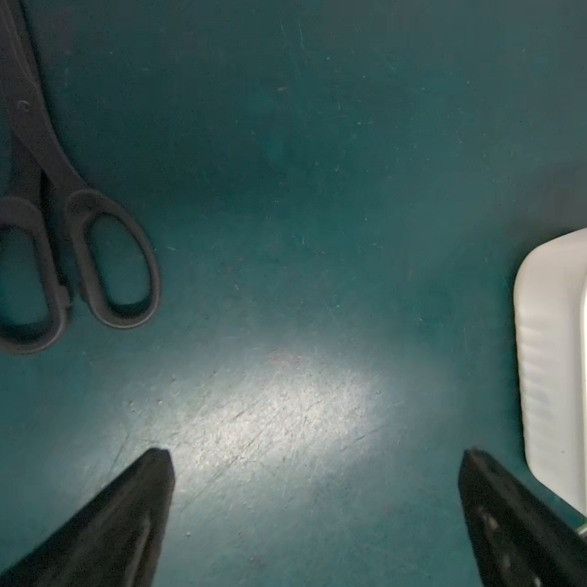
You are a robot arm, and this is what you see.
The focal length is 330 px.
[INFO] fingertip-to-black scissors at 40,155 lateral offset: left 4.8 in
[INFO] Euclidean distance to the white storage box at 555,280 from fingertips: 9.5 in
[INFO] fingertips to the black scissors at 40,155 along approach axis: 3.6 in
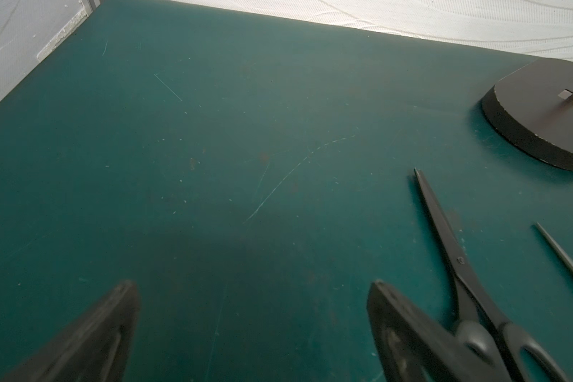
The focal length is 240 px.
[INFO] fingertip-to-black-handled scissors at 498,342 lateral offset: right 5.8 in
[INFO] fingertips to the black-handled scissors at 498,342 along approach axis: 0.8 in
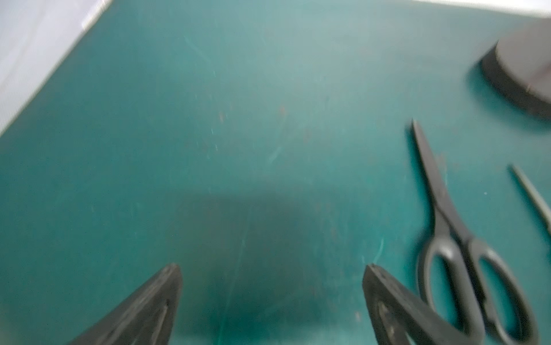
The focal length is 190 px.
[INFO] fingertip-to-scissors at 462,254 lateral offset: right 5.8 in
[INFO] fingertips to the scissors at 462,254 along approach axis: 1.6 in
